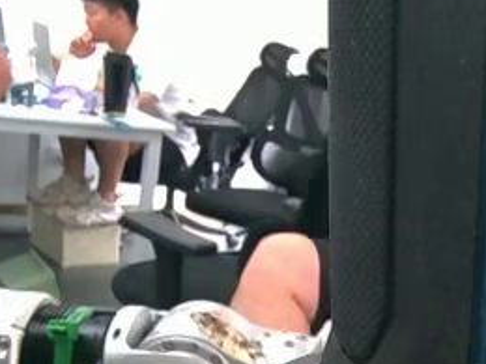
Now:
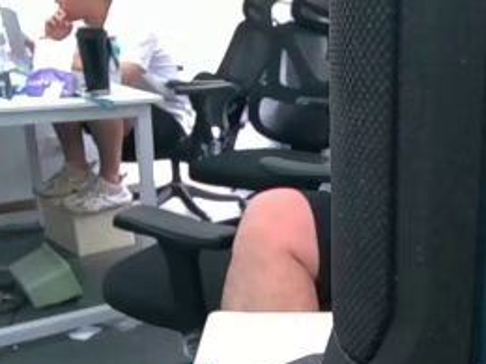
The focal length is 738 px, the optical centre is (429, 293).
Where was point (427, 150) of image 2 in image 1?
on the gripper
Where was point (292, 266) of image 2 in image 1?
[294, 309]
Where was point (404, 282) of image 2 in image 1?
on the gripper
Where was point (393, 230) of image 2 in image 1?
on the gripper
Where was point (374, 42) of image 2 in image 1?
on the gripper
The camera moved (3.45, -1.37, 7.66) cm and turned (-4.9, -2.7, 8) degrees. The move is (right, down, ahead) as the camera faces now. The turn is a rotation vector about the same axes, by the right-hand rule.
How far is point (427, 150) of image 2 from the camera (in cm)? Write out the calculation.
Same point in image 1: it moves with the camera, so can't triangulate
Estimated depth ≈ 6.2 cm
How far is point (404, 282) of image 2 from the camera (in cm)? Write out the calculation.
Same point in image 1: it moves with the camera, so can't triangulate
Estimated depth ≈ 6.6 cm
